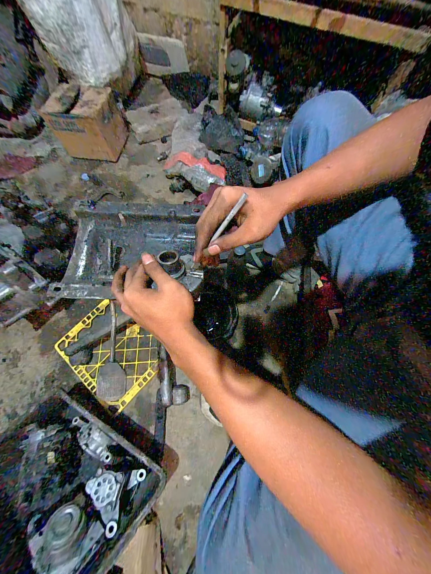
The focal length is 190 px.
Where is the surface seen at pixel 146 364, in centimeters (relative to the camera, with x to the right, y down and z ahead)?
(-22.8, 25.5, 63.8)

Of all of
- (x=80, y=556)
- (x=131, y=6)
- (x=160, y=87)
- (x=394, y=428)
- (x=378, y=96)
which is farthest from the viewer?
(x=160, y=87)

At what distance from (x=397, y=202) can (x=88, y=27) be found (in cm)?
114.5

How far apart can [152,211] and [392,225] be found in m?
0.420

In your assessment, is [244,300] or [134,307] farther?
[244,300]

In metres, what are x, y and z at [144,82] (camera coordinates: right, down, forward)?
(-0.366, -1.051, 0.995)

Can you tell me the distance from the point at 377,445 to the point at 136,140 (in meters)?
1.235

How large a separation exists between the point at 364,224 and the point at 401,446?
1.092ft

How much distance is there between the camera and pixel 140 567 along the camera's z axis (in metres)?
0.458

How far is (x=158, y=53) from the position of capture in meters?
0.941

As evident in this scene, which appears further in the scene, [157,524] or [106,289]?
[157,524]

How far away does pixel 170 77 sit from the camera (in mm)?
1044

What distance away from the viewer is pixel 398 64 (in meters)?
0.559

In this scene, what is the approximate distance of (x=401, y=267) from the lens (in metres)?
0.344

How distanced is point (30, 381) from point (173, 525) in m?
0.599

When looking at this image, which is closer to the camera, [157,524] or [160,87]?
[157,524]

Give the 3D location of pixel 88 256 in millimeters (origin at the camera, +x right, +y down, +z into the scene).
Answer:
(-214, -52, 327)

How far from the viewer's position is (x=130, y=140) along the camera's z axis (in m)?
0.890

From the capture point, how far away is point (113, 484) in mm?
450

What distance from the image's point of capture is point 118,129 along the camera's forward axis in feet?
2.786

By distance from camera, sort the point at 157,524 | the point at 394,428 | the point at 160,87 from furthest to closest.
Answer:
the point at 160,87
the point at 157,524
the point at 394,428

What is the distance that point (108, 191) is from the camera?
2.779ft

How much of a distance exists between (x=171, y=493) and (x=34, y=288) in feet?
2.287
